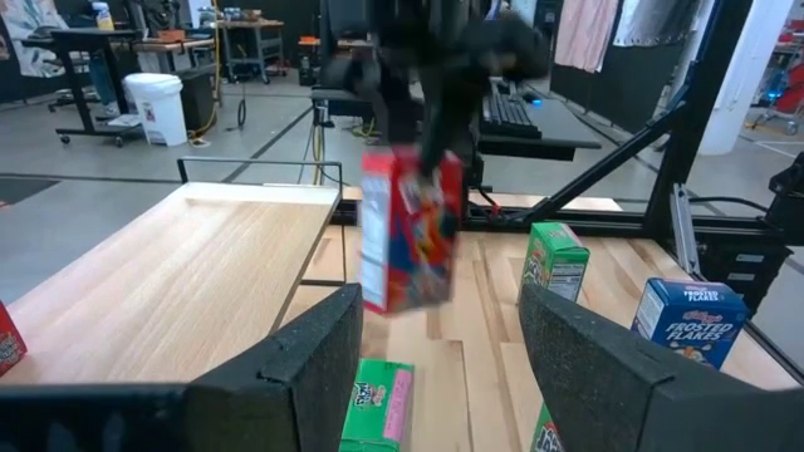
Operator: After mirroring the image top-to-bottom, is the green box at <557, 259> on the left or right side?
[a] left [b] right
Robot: b
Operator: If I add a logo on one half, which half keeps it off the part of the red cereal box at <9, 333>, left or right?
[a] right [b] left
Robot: a
